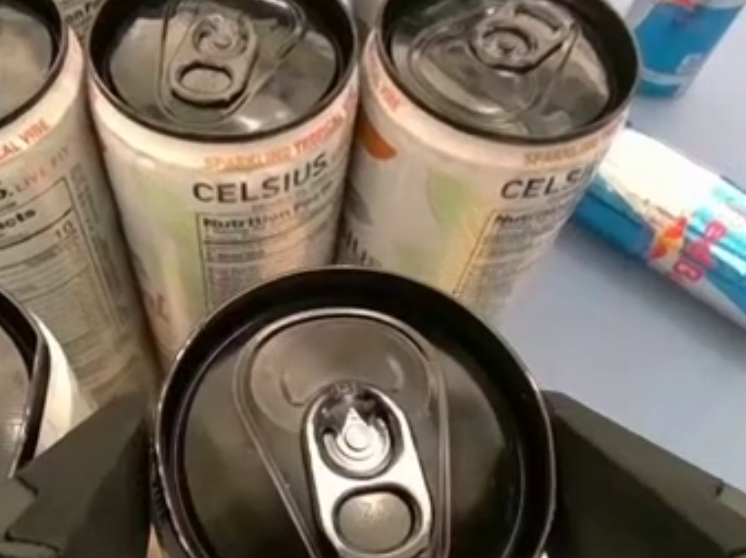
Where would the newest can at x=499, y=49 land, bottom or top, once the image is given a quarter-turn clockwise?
Bottom
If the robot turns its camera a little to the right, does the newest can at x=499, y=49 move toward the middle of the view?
Yes
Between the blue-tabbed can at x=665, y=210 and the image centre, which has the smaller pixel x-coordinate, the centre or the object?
The centre
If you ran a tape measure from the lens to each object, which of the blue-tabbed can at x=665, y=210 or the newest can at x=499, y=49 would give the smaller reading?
The newest can
